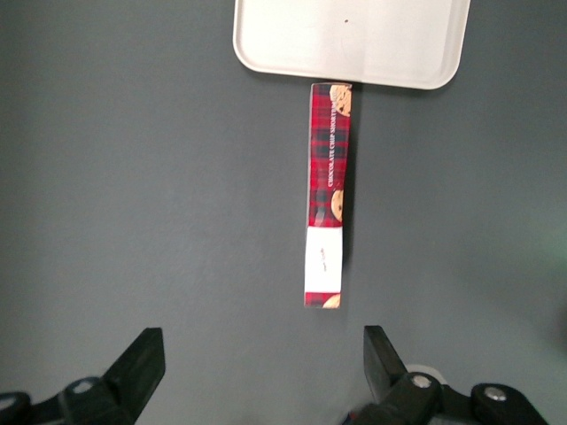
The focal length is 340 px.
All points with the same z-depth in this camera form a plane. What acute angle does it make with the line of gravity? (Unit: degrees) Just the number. 80
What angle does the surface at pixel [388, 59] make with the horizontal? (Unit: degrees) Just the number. 1
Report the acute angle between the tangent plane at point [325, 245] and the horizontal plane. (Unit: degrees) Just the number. 3
